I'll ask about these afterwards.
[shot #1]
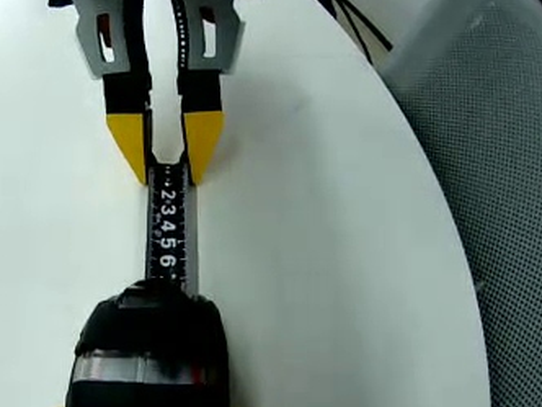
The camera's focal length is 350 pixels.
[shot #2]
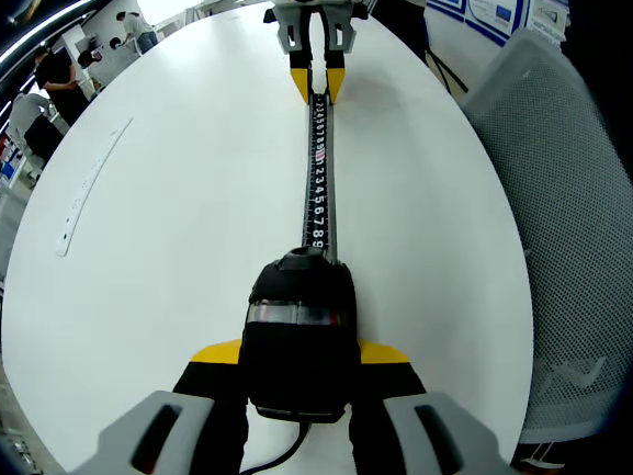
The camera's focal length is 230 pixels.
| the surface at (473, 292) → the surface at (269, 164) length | 214mm |
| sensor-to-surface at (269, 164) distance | 211mm |
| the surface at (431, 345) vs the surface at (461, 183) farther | the surface at (461, 183) |
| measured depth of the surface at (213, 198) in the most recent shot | 199mm |
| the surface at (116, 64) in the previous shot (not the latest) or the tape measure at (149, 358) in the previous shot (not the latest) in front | the tape measure at (149, 358) in the previous shot (not the latest) |
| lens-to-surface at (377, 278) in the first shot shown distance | 196mm |
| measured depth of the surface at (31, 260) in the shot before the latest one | 155mm |
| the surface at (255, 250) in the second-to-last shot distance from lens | 188mm |
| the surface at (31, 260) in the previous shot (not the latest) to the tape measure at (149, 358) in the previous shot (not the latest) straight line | 134mm |
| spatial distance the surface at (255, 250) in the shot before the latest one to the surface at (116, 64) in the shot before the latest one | 125mm |
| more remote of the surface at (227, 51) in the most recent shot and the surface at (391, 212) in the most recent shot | the surface at (227, 51) in the most recent shot |
